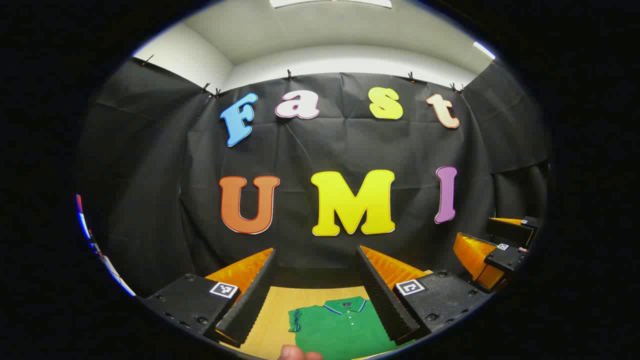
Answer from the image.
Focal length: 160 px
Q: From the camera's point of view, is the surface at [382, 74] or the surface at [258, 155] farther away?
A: the surface at [382, 74]
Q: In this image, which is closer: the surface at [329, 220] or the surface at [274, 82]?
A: the surface at [329, 220]
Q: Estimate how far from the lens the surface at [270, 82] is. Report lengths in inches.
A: about 32.1 inches
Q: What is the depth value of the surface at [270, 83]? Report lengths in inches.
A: about 32.0 inches
